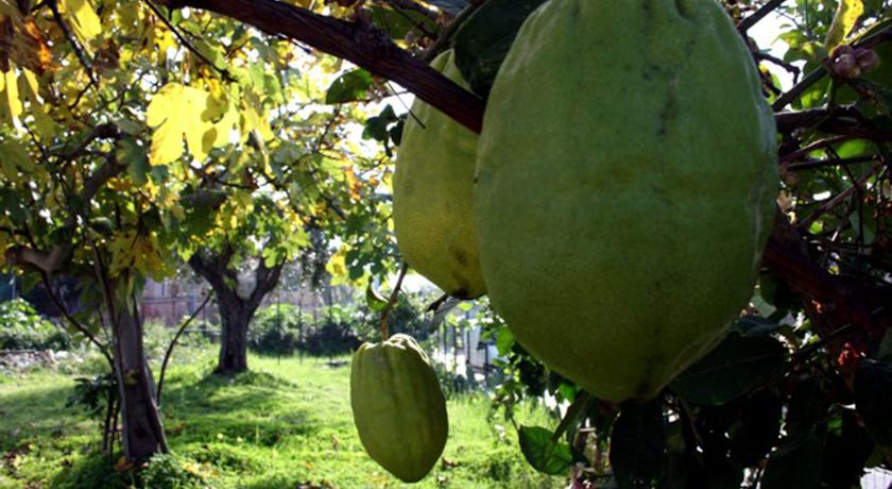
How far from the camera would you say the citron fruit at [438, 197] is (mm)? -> Roughly 950 mm
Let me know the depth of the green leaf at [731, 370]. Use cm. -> Roughly 101.8 cm
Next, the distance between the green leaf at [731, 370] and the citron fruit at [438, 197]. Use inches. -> Roughly 11.4 in
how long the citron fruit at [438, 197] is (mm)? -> Roughly 178 mm
